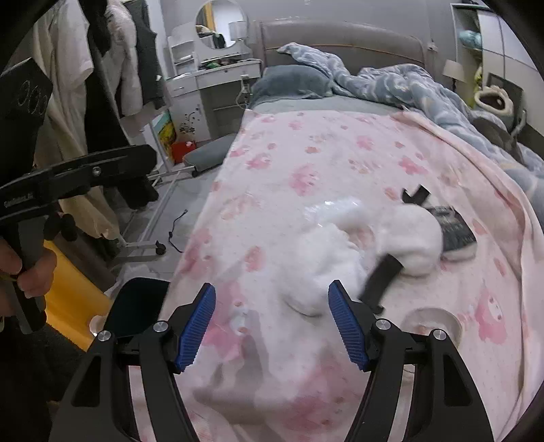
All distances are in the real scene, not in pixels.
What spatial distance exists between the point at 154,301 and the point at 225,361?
1.157 ft

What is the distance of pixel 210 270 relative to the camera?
0.196 meters

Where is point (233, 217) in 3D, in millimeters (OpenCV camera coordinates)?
(-46, -14, 249)

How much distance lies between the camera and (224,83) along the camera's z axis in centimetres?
134.2

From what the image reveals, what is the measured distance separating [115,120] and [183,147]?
3.607 feet

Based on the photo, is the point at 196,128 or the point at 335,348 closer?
the point at 335,348

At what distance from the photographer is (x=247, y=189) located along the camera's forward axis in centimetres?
29.2

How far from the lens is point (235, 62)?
1.225 meters

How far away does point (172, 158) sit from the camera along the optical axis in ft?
4.682

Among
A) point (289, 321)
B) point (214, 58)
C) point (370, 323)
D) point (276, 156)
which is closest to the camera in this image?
point (370, 323)

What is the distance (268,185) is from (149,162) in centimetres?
20.0

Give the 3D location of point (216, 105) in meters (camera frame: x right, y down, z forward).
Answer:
(-0.473, -1.066, 1.526)

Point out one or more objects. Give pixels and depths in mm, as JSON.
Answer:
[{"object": "dark bin", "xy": [135, 306], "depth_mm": 390}]

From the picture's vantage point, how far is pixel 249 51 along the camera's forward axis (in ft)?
4.035

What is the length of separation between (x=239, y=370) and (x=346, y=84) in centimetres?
112.2

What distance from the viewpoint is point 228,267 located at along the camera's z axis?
19.5 centimetres

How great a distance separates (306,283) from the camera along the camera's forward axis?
5.45 inches
